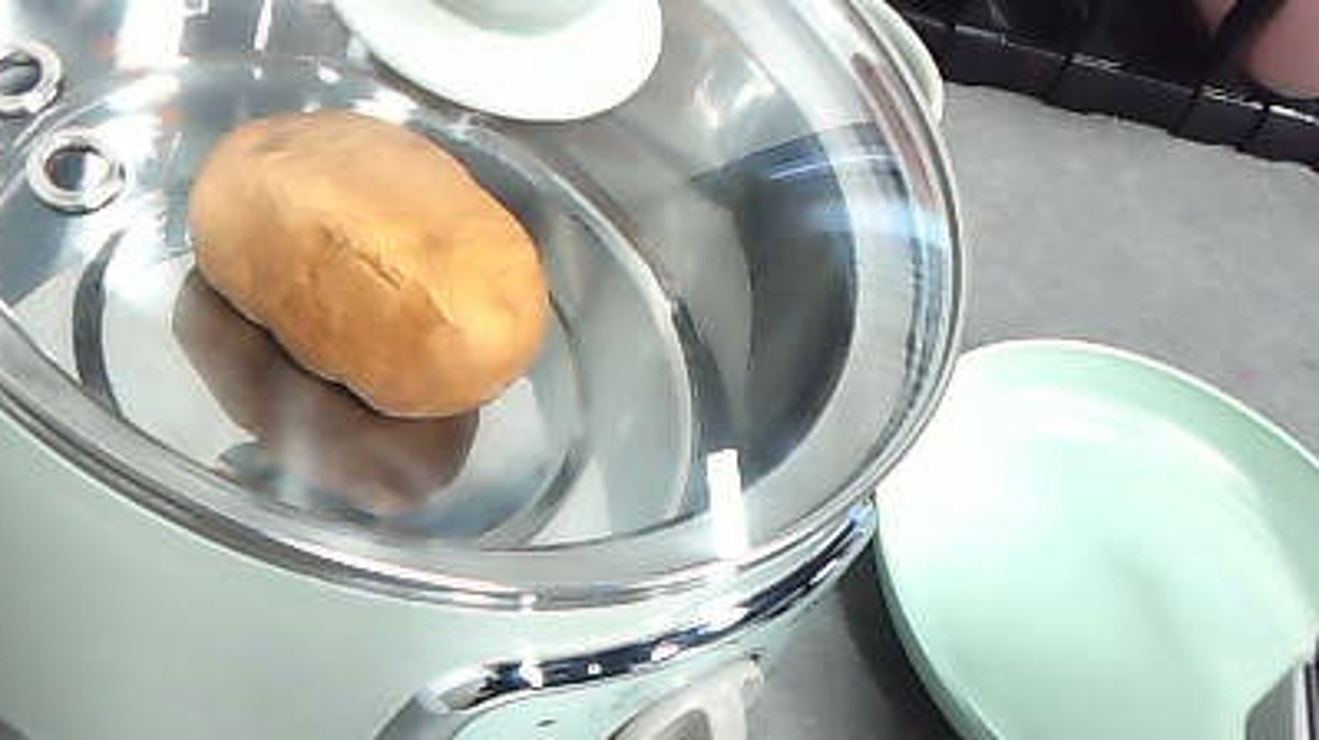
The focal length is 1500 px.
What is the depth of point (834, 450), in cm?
30.7
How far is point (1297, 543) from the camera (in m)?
0.530
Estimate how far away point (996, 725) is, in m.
0.425
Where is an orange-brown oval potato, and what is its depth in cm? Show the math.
Location: (352, 236)
Opposite edges: (228, 132), (513, 378)
Span in the image = sqrt((513 - 228)^2 + (378 - 132)^2) = 376 px
Actual span: about 9.1 cm
Depth = focal length * actual span / span in the image = 1500 * 9.1 / 376 = 36.3 cm
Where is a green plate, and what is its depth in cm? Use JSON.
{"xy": [1115, 550], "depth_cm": 51.1}
